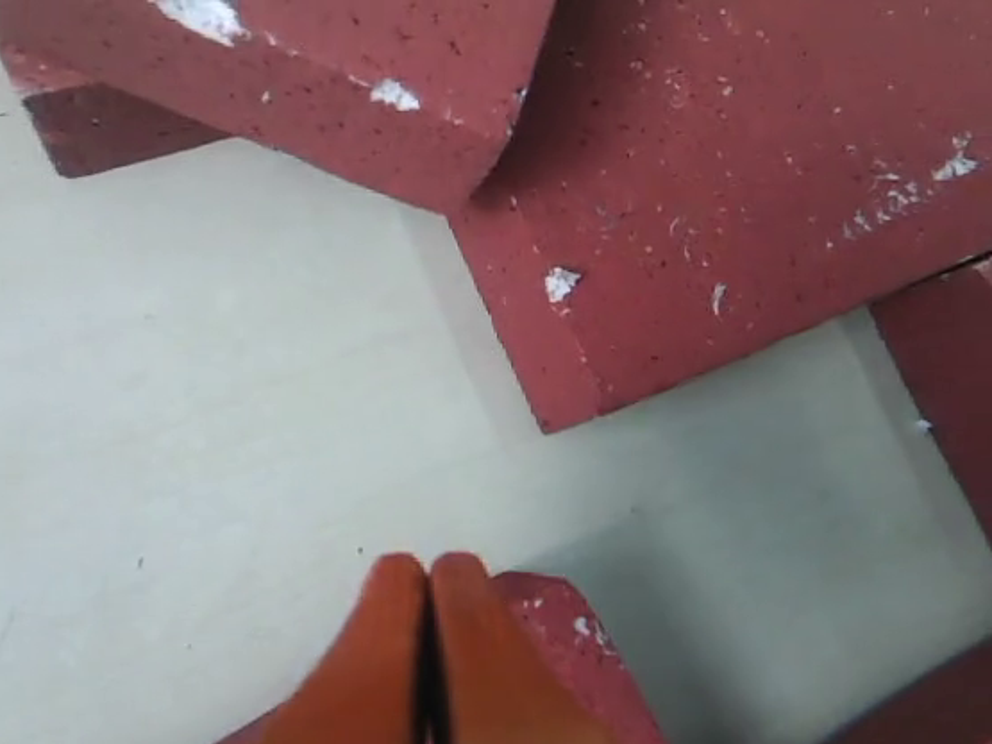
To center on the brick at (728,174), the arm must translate right.
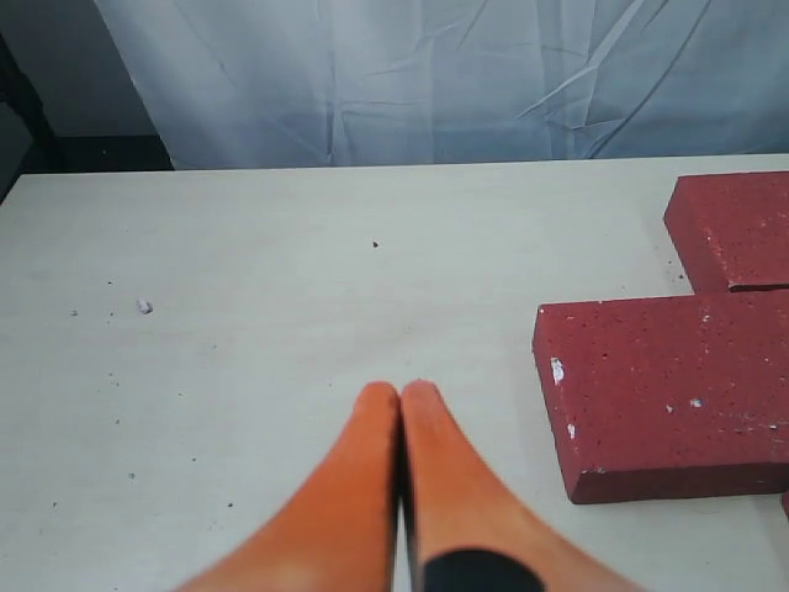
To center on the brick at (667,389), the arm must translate right.
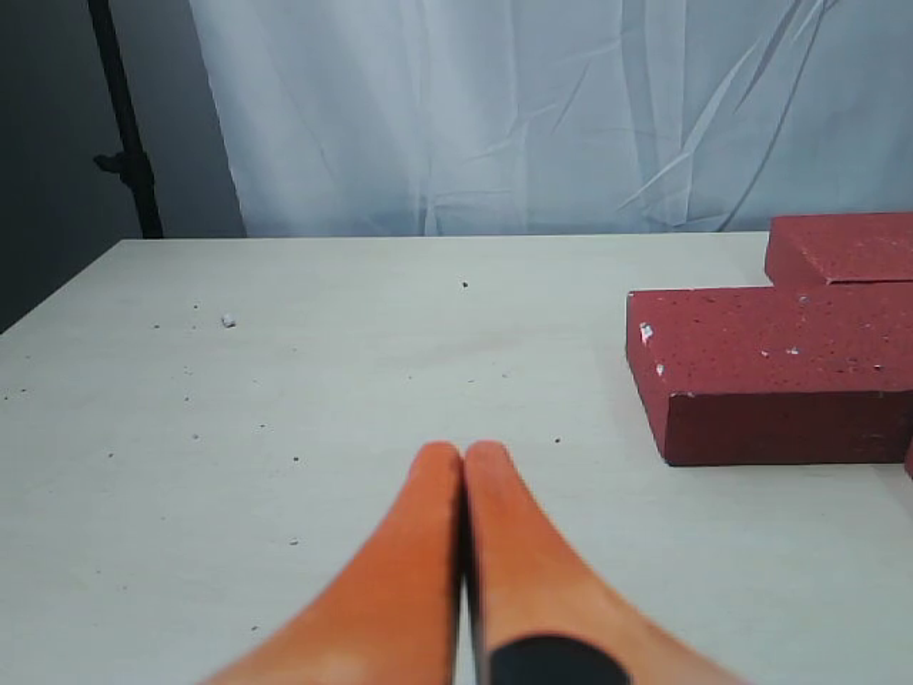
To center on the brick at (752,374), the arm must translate right.
